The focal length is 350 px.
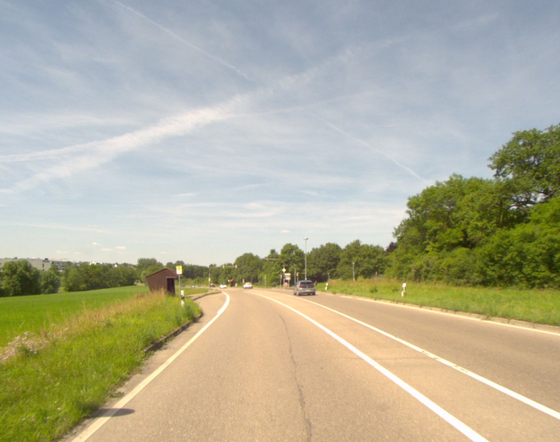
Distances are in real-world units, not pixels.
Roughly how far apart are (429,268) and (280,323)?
25.9 m

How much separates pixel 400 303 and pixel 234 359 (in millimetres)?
14241

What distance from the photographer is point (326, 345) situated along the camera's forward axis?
837 centimetres

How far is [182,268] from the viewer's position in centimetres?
3054

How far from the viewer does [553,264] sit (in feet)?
62.2

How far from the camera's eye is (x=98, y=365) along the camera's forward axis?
6.01 meters

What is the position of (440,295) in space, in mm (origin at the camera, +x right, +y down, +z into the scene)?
(8833, 4212, 19695)

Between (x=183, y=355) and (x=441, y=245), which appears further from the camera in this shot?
(x=441, y=245)

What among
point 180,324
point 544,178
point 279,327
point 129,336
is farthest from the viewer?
point 544,178

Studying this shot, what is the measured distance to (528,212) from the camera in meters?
26.4

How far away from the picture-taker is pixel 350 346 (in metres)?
8.23

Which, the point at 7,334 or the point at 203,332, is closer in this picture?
the point at 203,332

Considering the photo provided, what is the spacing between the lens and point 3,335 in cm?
1477

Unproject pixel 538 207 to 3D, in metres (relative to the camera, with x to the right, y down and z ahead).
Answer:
(17.80, -0.73, 26.18)

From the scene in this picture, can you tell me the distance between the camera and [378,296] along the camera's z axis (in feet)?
82.1

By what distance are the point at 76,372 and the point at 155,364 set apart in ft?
5.68

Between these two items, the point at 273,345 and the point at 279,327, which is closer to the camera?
the point at 273,345

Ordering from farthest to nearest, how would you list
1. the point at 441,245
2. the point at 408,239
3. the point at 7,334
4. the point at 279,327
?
the point at 408,239 → the point at 441,245 → the point at 7,334 → the point at 279,327

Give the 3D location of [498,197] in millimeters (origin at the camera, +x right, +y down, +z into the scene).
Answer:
(15249, -1426, 26488)

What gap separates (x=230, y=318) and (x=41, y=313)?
23623 millimetres

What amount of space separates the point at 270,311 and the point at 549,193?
76.6 ft

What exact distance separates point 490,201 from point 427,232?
19573 mm

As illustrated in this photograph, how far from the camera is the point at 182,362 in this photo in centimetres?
700
